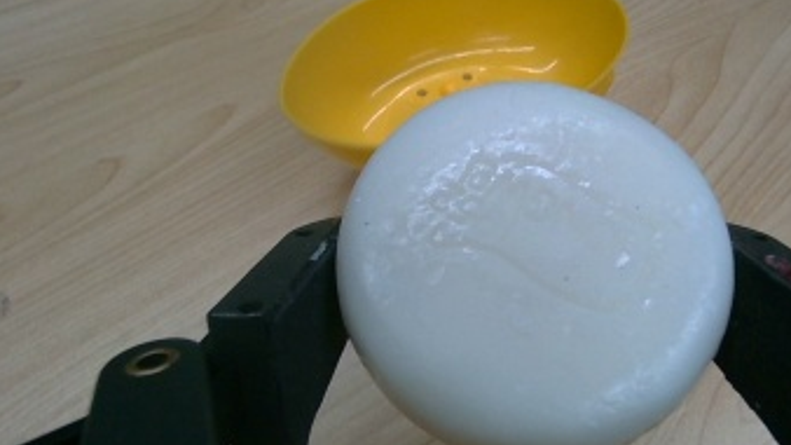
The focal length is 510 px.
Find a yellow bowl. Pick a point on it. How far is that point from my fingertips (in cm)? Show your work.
Where the fingertips would meet: pixel (516, 256), depth ≈ 11.4 cm
Yellow bowl: pixel (466, 29), depth ≈ 19.8 cm
Ahead = object depth - fingertip depth = 19.8 - 11.4 = 8.4 cm
Right of the fingertips ≈ -1.2 cm
Down from the fingertips ≈ -8.3 cm
Distance = sqrt(ahead^2 + right^2 + down^2) = sqrt(8.4^2 + (-1.2)^2 + (-8.3)^2) = 11.9 cm
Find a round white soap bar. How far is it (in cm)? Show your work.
Position in the image: (537, 272)
Edges: (338, 271), (731, 271)
Size in pixels = 731 - 338 = 393 px
Actual size ≈ 6.0 cm
Distance = focal length * actual size / size in pixels = 510 * 6.0 / 393 = 7.8 cm
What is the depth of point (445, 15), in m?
0.192
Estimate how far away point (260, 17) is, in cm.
24.9
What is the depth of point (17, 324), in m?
0.170
